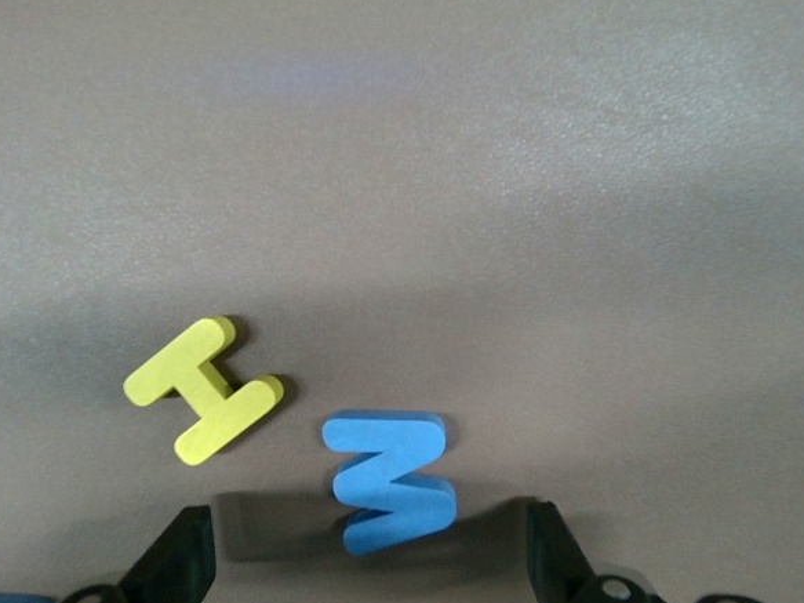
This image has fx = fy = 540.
Q1. what correction lines the end effector up with the blue foam letter at (408,504)? horizontal and vertical
A1. 1.1 cm right, 1.1 cm up

Q2. Quick one: depth of the blue foam letter at (408,504)?
A: 6.8 cm B: 14.5 cm
A2. B

